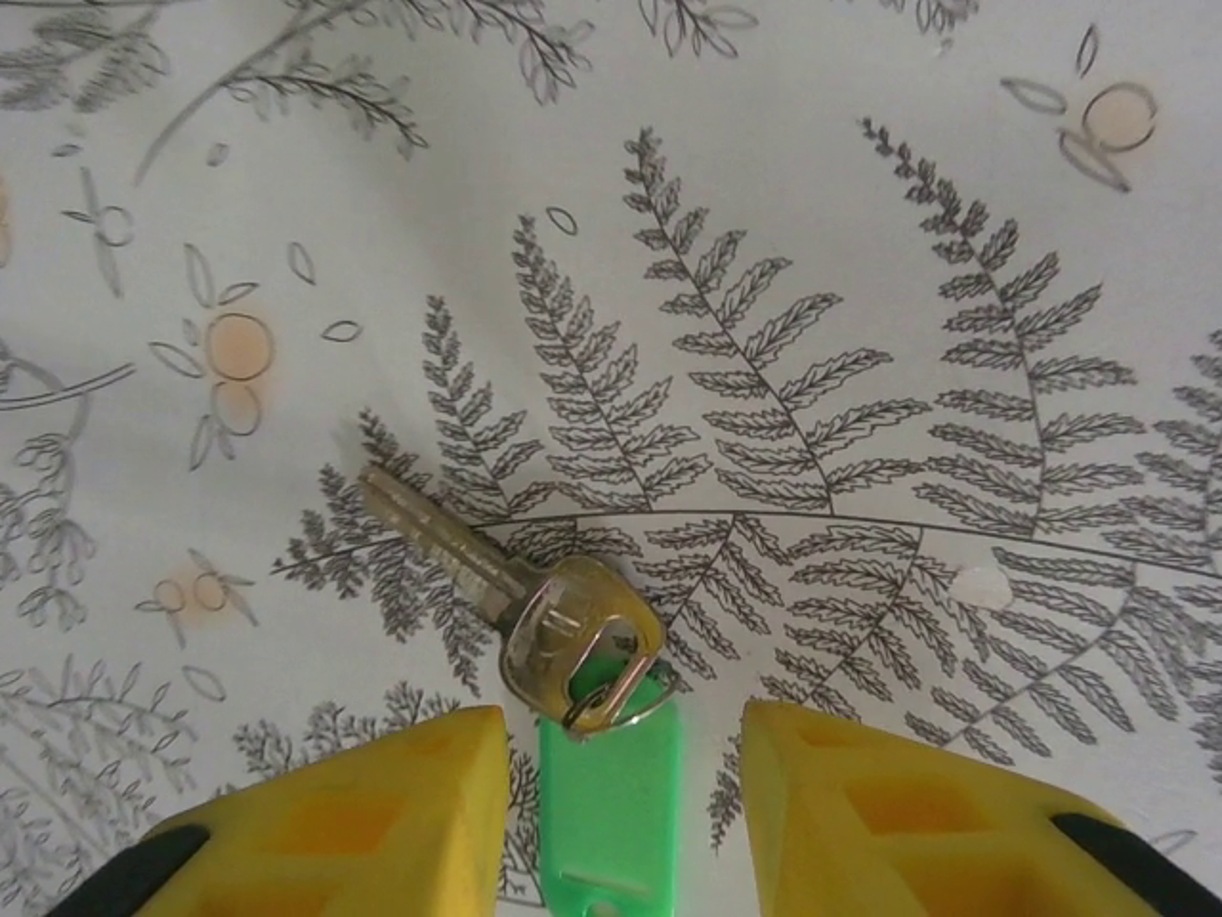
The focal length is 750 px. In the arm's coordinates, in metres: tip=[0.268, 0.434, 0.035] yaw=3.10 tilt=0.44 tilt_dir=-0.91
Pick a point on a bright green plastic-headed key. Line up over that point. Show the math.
Bright green plastic-headed key: at (608, 788)
Spot straight below the gripper: (655, 692)
Gap right in the image ≈ -0.007 m
Gap up in the image ≈ -0.017 m
Image right, in the arm's axes = (cos(yaw), sin(yaw)) = (cos(3.10), sin(3.10)) = (-0.999, 0.042)
Image up, in the arm's axes = (-sin(yaw), cos(yaw)) = (-0.042, -0.999)
Move = gap right × image right + gap up × image up = -0.007 × (-0.999, 0.042) + (-0.017) × (-0.042, -0.999) = (0.008, 0.017) m
Target = tip + move = (0.268, 0.434) + (0.008, 0.017) = (0.276, 0.451) m
Distance to move = √(0.008² + 0.017²) = 0.019 m
Already lined up (within 0.02 m)? 0.019 < 0.02, so yes
